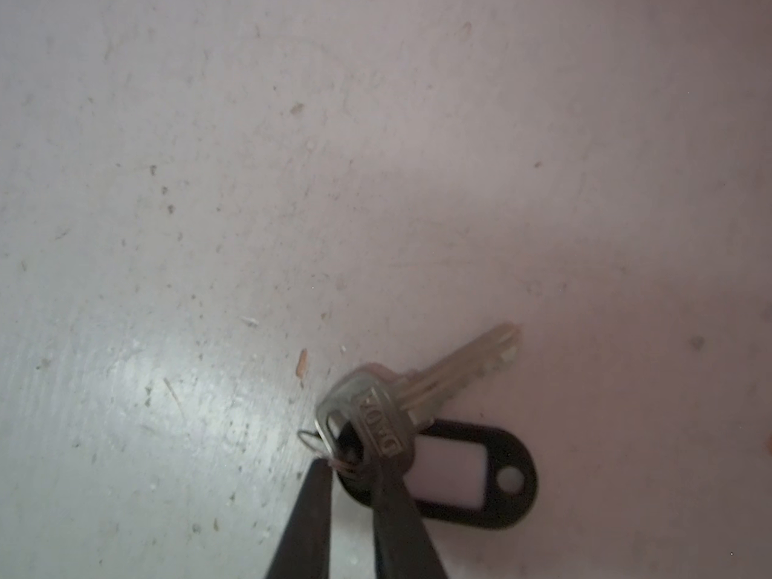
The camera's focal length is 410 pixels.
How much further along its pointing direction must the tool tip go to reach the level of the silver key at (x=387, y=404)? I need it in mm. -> 12 mm.
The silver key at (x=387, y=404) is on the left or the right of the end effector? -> Right.
